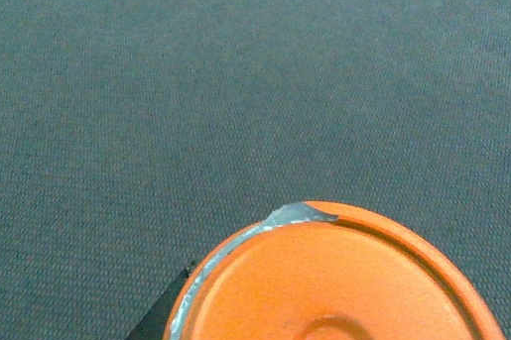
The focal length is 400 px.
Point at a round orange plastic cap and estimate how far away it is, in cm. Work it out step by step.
Pixel: (341, 322)
Edge pixels: (172, 309), (488, 309)
Size in the image = 488 − 172 = 316 px
Actual size ≈ 5.0 cm
Distance from the camera = focal length × actual size ÷ size in the image = 400 × 5.0 ÷ 316 = 6.3 cm
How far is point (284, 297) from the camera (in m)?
0.063
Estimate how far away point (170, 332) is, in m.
0.064
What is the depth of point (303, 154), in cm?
16.7
